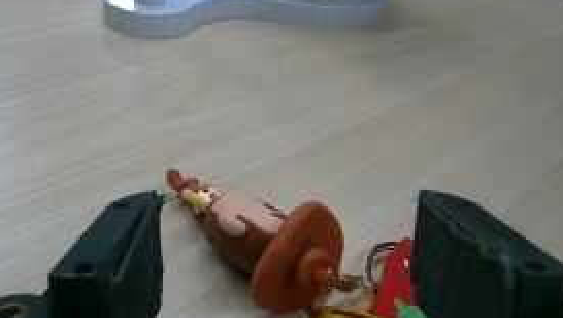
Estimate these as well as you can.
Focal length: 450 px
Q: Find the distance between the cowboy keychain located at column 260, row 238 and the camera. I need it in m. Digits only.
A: 0.136
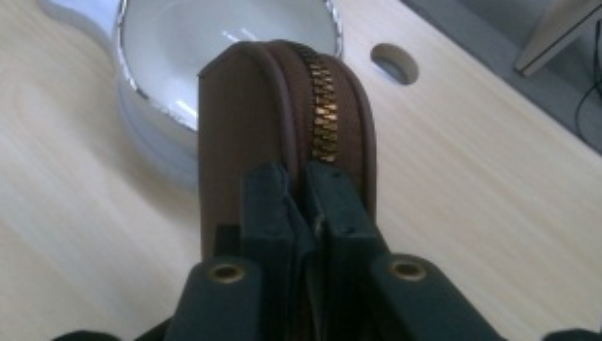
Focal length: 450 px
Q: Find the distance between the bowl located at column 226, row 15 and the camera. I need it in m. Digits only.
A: 0.286
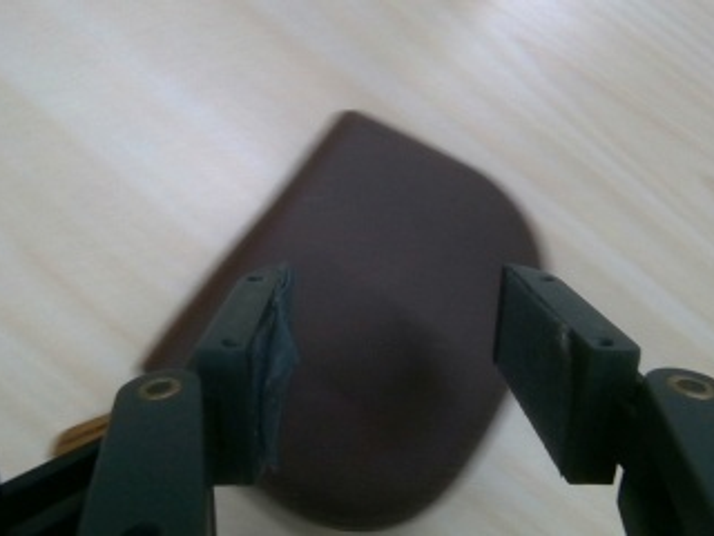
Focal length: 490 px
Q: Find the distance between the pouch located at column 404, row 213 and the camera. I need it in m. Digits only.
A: 0.167
